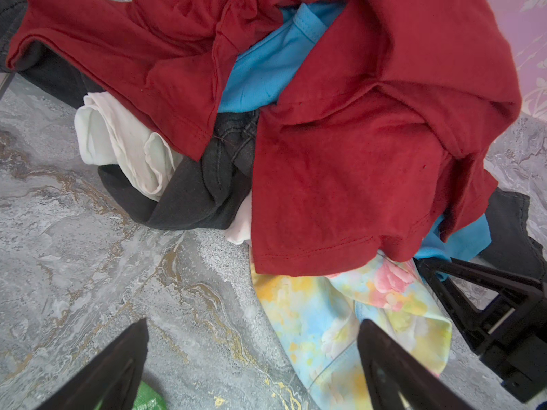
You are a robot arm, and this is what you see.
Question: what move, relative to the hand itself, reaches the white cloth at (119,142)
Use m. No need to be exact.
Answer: 0.10 metres to the left, 0.05 metres up, 0.11 metres forward

